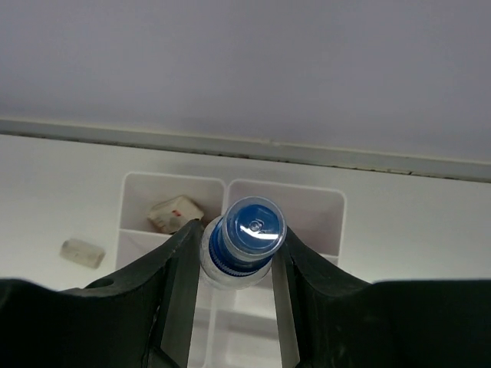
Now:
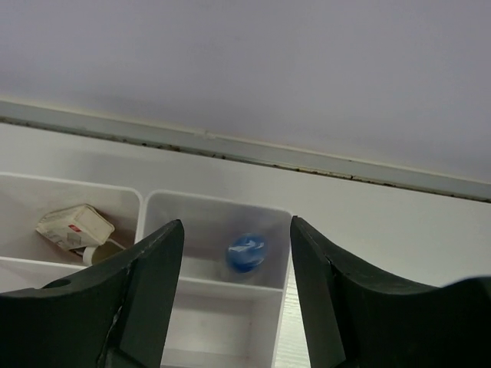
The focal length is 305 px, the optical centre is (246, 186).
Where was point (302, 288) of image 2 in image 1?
on the gripper
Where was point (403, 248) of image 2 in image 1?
[466, 237]
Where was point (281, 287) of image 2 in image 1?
[336, 255]
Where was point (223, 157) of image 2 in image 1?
[287, 161]
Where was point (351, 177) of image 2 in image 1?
[410, 172]
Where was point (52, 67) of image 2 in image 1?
[152, 99]
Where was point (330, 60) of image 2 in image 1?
[374, 68]
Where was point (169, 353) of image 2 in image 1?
[246, 321]
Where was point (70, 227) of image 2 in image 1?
[173, 212]
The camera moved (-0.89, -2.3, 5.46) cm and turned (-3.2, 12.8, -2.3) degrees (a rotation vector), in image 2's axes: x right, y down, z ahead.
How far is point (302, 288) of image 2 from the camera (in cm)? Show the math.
In image 1: it moves with the camera, so can't triangulate
Estimated depth: about 12.0 cm
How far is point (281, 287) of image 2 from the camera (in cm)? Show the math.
In image 1: (336, 255)
Lens distortion: small
Corrected for the turn = (336, 255) rotated by (3.2, -12.8, 2.3) degrees = (263, 237)
Shift in y = 237 - 287 = -50 px
Pixels from centre = 237 - 186 = 51 px
Depth = (focal length * move down - pixels from centre * move ahead) / shift = (305 * (-2.3) - 51 * 5.46) / (-50) = (-701.5 - 278.46) / (-50) = -979.96 / (-50) = 19.6 cm
